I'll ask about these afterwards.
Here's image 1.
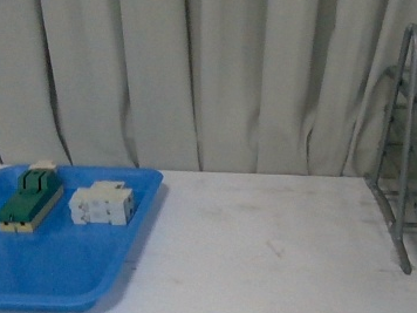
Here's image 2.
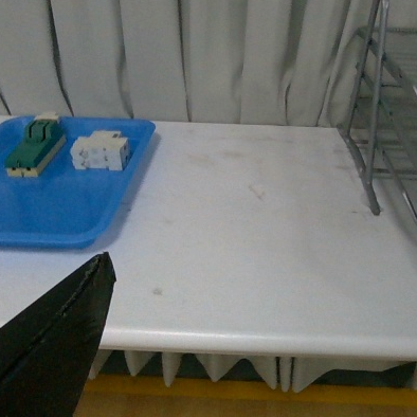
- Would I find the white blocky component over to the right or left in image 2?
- Left.
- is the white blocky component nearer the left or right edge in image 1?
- Left.
